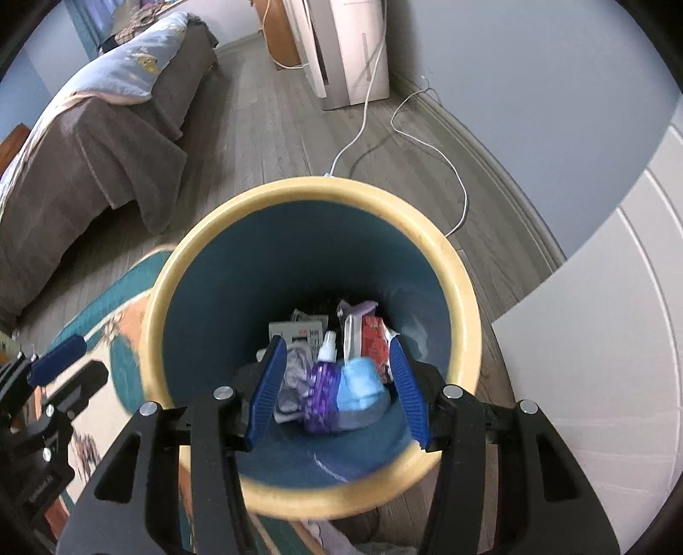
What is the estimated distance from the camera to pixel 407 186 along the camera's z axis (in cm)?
53.4

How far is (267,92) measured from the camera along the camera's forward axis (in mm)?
891

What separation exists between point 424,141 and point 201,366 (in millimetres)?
678

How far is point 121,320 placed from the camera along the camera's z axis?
22.0 cm

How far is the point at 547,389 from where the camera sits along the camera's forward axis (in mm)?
234

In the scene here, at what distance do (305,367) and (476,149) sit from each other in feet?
1.853

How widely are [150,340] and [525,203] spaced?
1.940 feet

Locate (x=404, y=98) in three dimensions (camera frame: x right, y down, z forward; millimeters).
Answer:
(215, -589, 688)

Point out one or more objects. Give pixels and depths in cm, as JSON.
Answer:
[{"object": "yellow-rimmed bin", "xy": [465, 295], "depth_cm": 15.5}, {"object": "purple bottle", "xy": [321, 395], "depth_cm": 29.3}]

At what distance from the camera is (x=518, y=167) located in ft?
1.247

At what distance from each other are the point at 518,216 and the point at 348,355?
422 millimetres

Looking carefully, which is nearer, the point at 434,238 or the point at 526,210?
the point at 434,238

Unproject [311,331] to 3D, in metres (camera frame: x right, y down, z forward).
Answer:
(-0.034, 0.066, 0.331)

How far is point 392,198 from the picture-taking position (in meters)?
0.195

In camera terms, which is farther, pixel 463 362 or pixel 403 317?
pixel 403 317

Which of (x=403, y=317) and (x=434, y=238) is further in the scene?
(x=403, y=317)

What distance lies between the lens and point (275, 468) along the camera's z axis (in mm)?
159

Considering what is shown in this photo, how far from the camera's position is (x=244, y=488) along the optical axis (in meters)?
0.121
